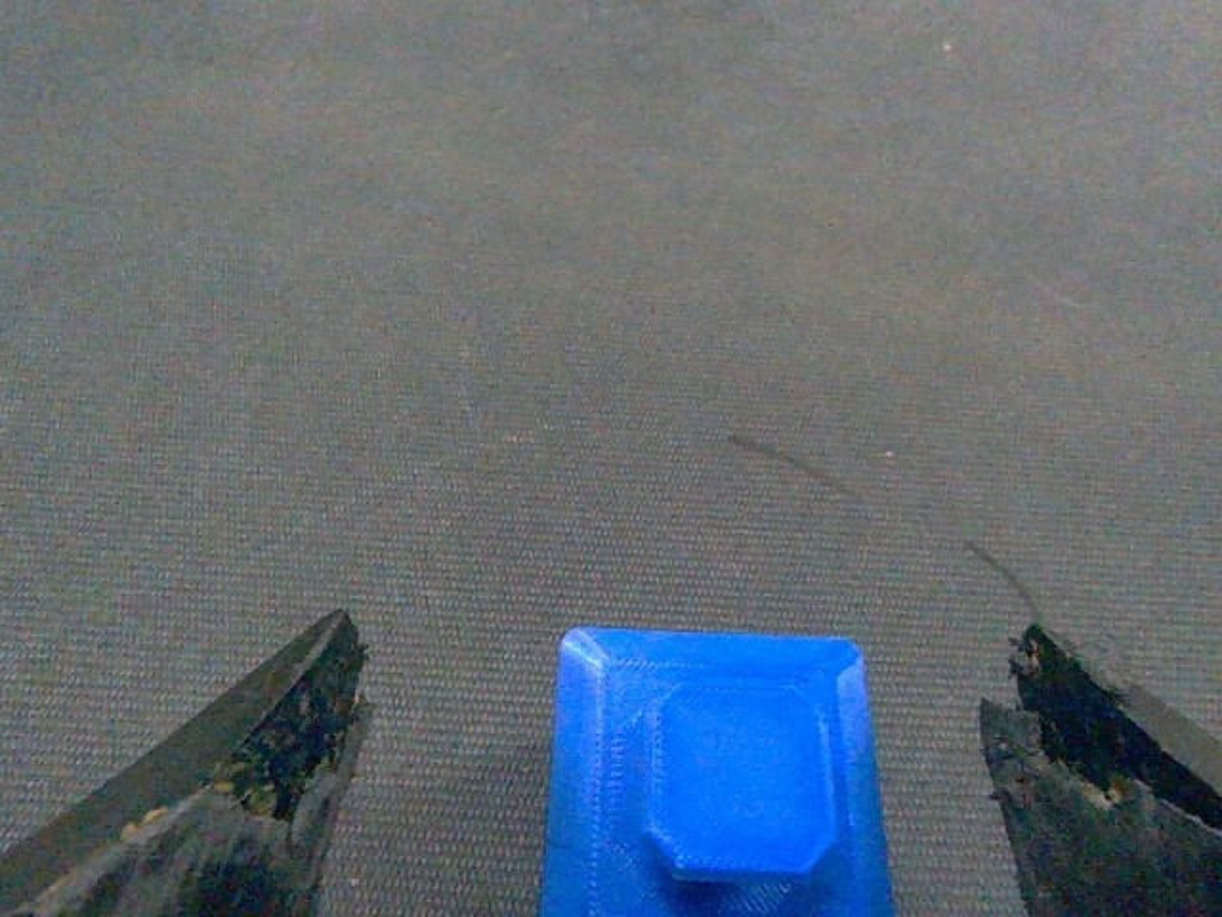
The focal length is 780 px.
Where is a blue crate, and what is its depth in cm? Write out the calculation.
Pixel: (715, 778)
Edges: (552, 772), (875, 772)
Size in pixels = 875 - 552 = 323 px
Real size ≈ 3.8 cm
Depth = focal length * real size / size in pixels = 780 * 3.8 / 323 = 9.2 cm
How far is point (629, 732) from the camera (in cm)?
9.0
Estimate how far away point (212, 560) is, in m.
0.182
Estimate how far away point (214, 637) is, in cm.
17.2
